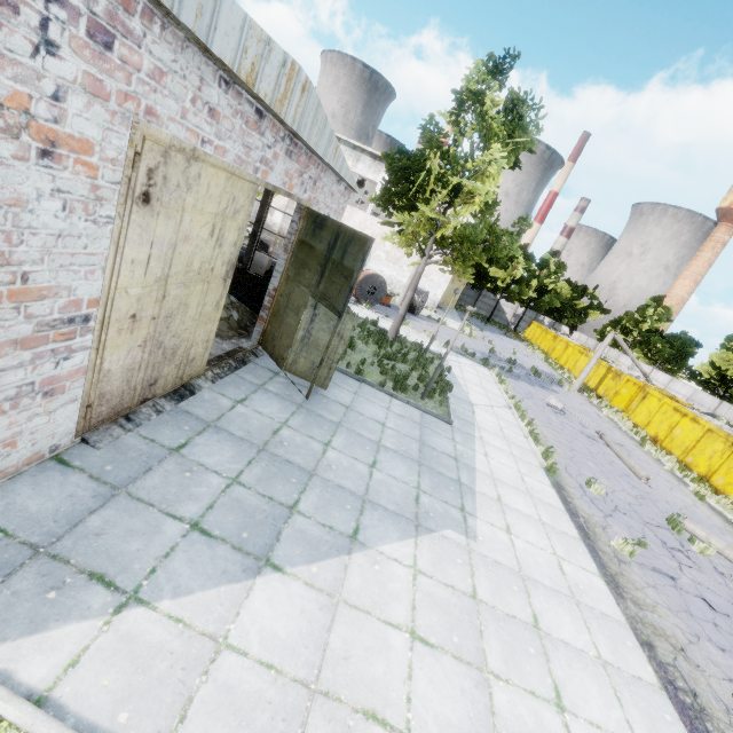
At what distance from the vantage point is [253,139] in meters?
5.65

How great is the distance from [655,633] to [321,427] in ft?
23.0

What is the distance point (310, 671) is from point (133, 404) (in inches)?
177

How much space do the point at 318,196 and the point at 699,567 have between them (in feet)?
44.4

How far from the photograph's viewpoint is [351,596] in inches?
181

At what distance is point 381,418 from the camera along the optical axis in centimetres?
952

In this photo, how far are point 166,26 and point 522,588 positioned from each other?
8607 mm

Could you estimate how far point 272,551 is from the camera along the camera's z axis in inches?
185

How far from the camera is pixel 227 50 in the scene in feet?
13.2

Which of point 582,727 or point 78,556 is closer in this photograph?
point 78,556

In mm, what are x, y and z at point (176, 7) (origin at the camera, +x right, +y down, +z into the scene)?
(-1688, -3197, 3264)

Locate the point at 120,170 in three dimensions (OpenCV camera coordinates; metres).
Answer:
(-2.51, -2.01, 3.75)

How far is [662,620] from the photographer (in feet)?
22.3

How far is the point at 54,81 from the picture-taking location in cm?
286

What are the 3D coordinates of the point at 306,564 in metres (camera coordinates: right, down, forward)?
(-0.78, 2.56, 4.75)

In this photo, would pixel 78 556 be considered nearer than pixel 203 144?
Yes

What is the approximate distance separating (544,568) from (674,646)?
2317 millimetres

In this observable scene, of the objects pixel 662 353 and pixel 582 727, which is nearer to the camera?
pixel 582 727

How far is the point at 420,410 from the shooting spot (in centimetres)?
1111

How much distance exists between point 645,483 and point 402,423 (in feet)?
35.4

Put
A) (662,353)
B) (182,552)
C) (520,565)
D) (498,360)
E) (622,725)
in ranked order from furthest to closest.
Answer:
(662,353) → (498,360) → (520,565) → (622,725) → (182,552)

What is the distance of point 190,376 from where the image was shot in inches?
282

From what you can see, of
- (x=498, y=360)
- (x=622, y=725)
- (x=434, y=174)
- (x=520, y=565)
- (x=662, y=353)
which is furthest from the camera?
(x=662, y=353)
